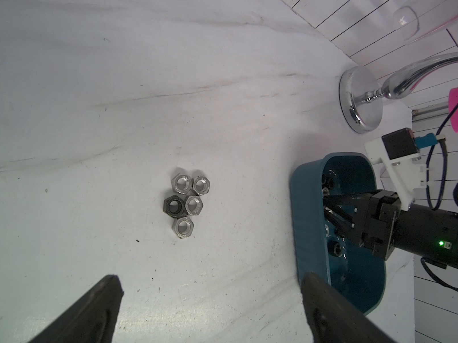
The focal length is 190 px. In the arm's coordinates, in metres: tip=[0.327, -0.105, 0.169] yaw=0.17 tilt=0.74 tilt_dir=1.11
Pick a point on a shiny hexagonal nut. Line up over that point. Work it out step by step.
Shiny hexagonal nut: pixel (183, 225)
Going straight down, the gripper lands at: (142, 231)
Error right in the image ≈ 0.050 m
Error up in the image ≈ 0.003 m
Image right, in the arm's axes = (cos(yaw), sin(yaw)) = (cos(0.17), sin(0.17)) = (0.986, 0.169)
Image up, in the arm's axes = (-sin(yaw), cos(yaw)) = (-0.169, 0.986)
Move = error right × image right + error up × image up = 0.050 × (0.986, 0.169) + 0.003 × (-0.169, 0.986) = (0.049, 0.011) m
Target = tip + move = (0.327, -0.105) + (0.049, 0.011) = (0.376, -0.094) m
Length of the move = √(0.049² + 0.011²) = 0.050 m
Lined up before moving (within 0.02 m)? 0.050 ≥ 0.02, so no
